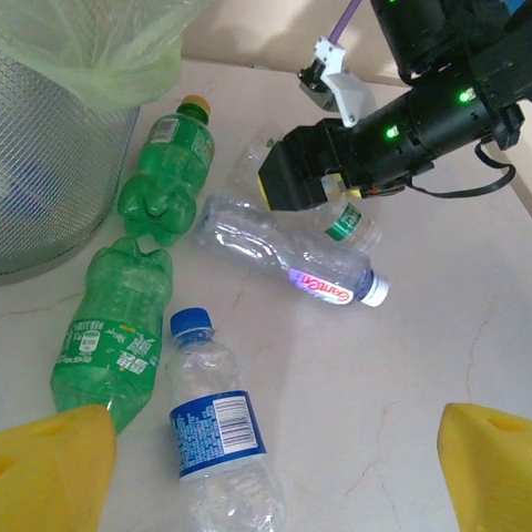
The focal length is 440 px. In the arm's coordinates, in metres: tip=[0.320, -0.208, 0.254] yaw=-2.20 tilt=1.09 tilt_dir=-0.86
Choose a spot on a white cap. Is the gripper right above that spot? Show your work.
White cap: pixel (376, 292)
Spot straight below the gripper: (123, 512)
Gap right in the image ≈ 0.185 m
Gap up in the image ≈ 0.176 m
Image right, in the arm's axes = (cos(yaw), sin(yaw)) = (cos(-2.20), sin(-2.20)) = (-0.589, -0.808)
Image up, in the arm's axes = (-sin(yaw), cos(yaw)) = (0.808, -0.589)
Move = gap right × image right + gap up × image up = 0.185 × (-0.589, -0.808) + 0.176 × (0.808, -0.589) = (0.033, -0.253) m
Target = tip + move = (0.320, -0.208) + (0.033, -0.253) = (0.353, -0.461) m
Distance to move = √(0.033² + (-0.253)²) = 0.255 m
Lined up (within 0.02 m)? 0.255 ≥ 0.02, so no
